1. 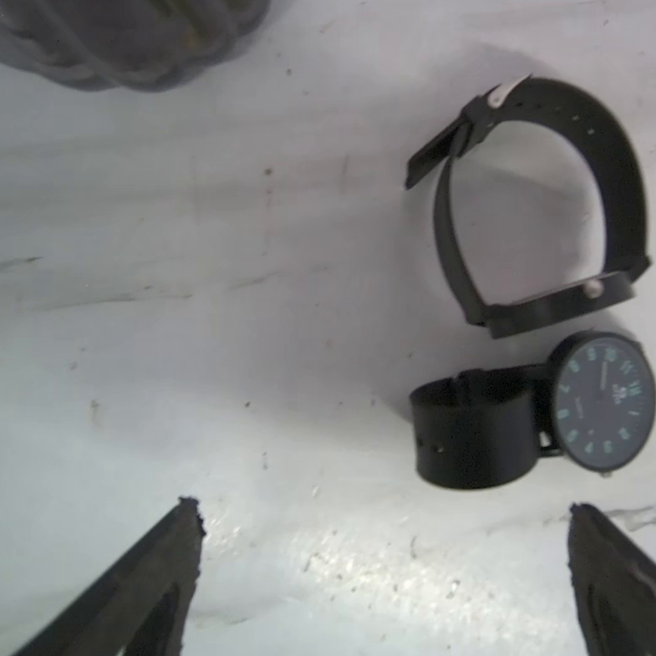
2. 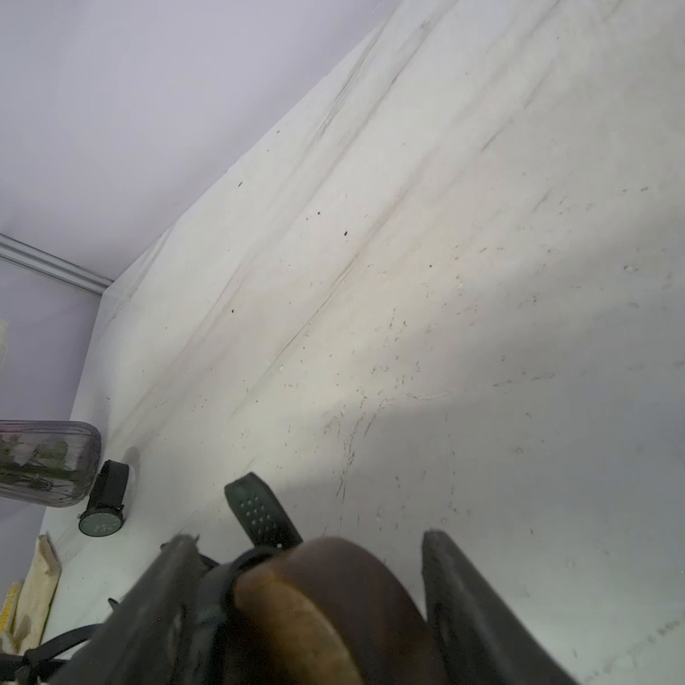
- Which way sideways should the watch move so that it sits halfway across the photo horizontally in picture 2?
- right
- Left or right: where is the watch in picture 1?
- right
